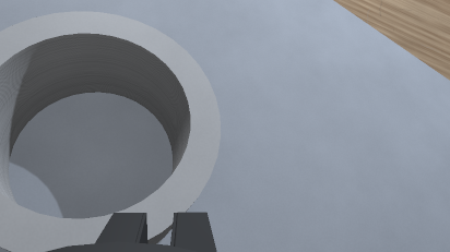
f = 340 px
Q1. need to line up on the roll of tape at x=44, y=78, how much each way
A1. Left by 58 mm and up by 41 mm

Q2. By how much should the gripper move forward to bring its tips level with the roll of tape at x=44, y=78?
A2. 66 mm

